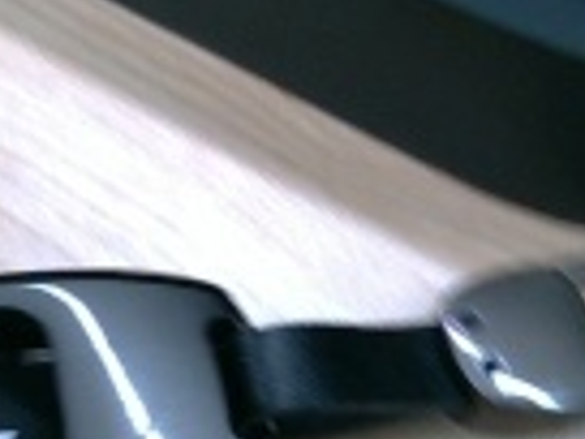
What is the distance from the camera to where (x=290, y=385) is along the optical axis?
10.8 centimetres

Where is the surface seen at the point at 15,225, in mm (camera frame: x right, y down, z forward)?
(-39, 1, 130)

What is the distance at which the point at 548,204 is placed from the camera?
0.453ft

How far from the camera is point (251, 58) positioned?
0.482 feet

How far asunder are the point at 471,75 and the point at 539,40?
0.036 feet

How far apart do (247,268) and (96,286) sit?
0.037m

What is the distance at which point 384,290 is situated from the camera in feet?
0.428

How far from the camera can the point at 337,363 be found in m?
0.111

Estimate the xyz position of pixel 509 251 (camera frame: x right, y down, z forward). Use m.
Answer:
(0.031, 0.005, 0.136)

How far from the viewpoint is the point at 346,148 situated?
0.144m

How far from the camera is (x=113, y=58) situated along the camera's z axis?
0.150 m

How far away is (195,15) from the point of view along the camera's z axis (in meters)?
0.146

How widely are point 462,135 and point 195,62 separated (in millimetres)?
44

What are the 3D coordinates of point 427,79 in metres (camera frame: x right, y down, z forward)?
(0.018, -0.019, 0.131)

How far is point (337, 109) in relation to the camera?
0.144m
